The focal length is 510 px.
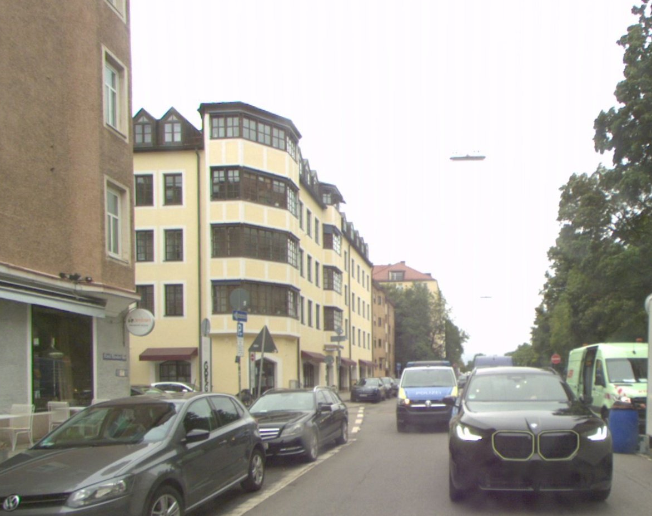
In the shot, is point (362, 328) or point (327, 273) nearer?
point (327, 273)

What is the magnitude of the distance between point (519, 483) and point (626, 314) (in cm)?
2485

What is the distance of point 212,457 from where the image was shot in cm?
578

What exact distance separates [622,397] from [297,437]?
8.07m

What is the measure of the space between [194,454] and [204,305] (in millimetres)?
26292

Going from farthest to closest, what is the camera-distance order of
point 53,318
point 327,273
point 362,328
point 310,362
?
point 362,328 > point 327,273 > point 310,362 > point 53,318

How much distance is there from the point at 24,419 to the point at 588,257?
27189mm

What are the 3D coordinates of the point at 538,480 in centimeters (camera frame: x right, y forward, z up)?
(224, 473, -231)

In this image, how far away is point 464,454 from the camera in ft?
16.3

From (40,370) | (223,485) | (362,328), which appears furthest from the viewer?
(362,328)

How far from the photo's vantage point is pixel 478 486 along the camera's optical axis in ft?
16.3

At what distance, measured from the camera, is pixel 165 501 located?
16.2ft

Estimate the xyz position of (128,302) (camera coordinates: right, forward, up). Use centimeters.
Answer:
(-522, 1539, -137)

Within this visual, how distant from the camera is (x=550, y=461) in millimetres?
4799

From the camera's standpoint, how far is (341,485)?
24.4 ft

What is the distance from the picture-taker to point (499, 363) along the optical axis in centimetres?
2119

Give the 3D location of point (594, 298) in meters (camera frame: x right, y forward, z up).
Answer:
(16.03, 28.09, -2.10)

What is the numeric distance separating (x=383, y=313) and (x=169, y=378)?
38.9 metres

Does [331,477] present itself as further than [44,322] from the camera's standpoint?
No

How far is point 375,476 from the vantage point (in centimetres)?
802

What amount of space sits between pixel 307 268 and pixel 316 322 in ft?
13.1

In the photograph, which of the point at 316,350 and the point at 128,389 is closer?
the point at 128,389

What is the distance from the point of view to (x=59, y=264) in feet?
46.2
